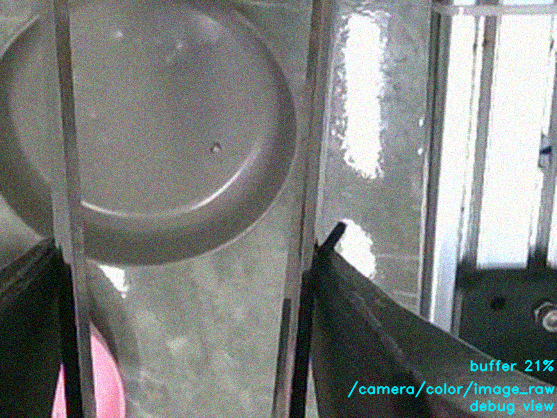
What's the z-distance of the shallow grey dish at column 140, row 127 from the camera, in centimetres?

Approx. 26.9 cm.

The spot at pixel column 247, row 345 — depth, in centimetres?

Approx. 30.7 cm.

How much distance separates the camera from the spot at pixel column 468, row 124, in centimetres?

Approx. 28.2 cm.

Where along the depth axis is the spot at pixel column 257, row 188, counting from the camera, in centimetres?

Approx. 27.2 cm.

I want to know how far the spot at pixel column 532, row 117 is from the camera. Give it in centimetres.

Approx. 28.3 cm.

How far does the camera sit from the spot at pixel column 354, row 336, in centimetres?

Approx. 10.3 cm.

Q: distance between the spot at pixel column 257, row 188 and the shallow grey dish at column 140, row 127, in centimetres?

Approx. 5.2 cm.

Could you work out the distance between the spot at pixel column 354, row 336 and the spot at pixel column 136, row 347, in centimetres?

Approx. 21.7 cm.

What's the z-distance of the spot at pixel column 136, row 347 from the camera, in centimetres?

Approx. 30.3 cm.

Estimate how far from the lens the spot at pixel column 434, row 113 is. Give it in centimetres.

Approx. 28.0 cm.

